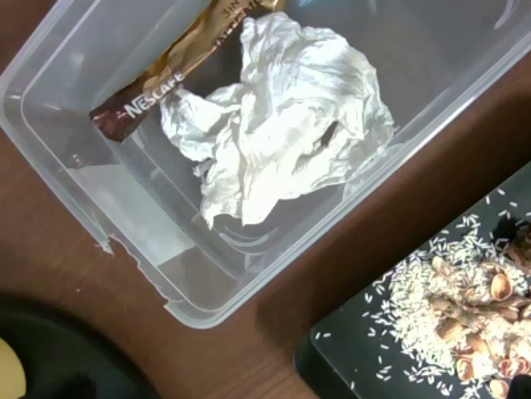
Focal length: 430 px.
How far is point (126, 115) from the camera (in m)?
0.300
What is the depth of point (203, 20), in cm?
29.7
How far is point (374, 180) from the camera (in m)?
0.307
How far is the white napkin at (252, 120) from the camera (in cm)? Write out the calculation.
Actual span ≈ 14.6 cm
Opposite edges: (182, 154), (369, 65)
Span in pixels = √((369 − 182)² + (154 − 65)²) = 207 px
Distance from the camera = focal length × actual span / span in pixels = 430 × 14.6 / 207 = 30.3 cm
